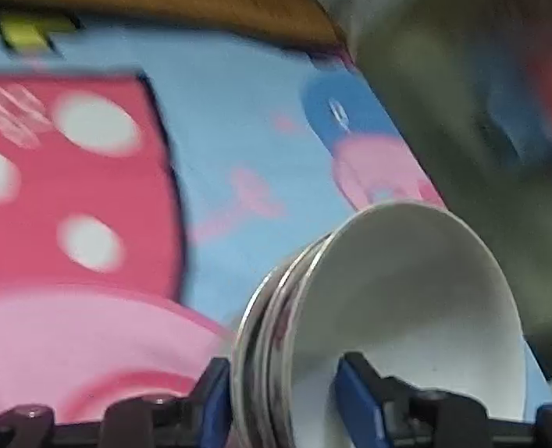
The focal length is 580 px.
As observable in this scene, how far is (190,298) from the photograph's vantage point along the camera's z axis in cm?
23.8

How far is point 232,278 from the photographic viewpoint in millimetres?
257

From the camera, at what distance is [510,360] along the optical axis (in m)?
0.177

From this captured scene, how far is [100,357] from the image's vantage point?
0.201 m

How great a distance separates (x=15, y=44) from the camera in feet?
0.886

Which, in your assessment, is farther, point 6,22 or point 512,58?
point 512,58

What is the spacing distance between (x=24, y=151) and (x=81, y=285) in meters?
0.068

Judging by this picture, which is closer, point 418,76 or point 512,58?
point 512,58

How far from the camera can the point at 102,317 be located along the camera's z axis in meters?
0.211

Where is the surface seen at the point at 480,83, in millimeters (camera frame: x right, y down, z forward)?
(189, -132, 507)

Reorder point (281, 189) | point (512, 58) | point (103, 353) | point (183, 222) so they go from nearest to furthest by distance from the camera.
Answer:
point (103, 353) → point (183, 222) → point (281, 189) → point (512, 58)

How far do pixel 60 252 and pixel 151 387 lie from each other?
0.207 ft

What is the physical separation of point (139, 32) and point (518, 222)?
14.58 inches

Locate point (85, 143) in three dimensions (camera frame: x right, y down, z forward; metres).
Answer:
(-0.088, -0.037, 0.256)

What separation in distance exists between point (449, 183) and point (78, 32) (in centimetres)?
38.1

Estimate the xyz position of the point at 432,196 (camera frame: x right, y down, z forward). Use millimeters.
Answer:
(111, -20, 404)

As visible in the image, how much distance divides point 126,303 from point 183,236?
0.047 meters

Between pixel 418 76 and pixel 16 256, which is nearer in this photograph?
pixel 16 256

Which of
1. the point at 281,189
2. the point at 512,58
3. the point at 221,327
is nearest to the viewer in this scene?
the point at 221,327

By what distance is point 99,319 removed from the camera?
210mm

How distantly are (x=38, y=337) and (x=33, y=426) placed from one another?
0.113 metres

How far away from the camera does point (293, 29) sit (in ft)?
1.335

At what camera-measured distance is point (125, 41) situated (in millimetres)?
316
